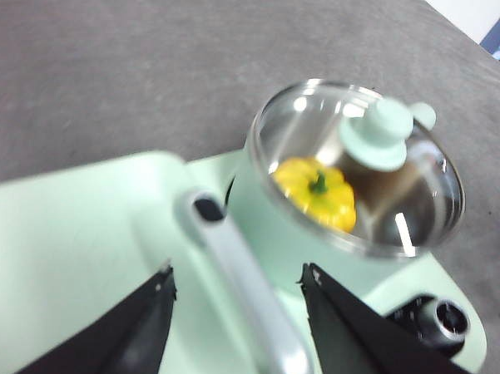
Guess how far the flat griddle cover near (x=59, y=262) is from the lens. [cm]

23.0

How far would my fingertips travel in a straight line to get to the pumpkin near (x=317, y=192)? [cm]

18.0

how much do we shift the wrist sideways to center the fingers on the flat griddle cover near (x=59, y=262)
[cm]

11.0 left

